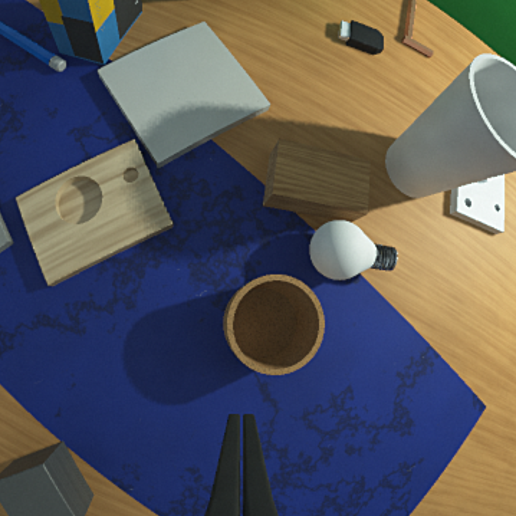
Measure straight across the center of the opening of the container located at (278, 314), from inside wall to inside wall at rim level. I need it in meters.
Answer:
0.049
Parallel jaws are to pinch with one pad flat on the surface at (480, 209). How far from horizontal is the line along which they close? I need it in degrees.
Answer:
90
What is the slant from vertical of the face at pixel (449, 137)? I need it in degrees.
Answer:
5
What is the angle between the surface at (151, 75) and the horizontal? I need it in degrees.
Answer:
0
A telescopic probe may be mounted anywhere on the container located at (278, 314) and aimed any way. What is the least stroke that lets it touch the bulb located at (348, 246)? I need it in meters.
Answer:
0.019
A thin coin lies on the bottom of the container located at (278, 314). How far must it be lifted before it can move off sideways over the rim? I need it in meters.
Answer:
0.036
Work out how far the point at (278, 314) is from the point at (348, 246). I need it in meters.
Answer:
0.063
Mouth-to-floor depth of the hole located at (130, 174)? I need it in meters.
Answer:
0.005
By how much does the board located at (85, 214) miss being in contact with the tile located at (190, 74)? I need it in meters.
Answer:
0.004
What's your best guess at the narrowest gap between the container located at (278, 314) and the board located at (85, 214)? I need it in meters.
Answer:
0.057
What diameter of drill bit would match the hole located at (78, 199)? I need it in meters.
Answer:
0.031
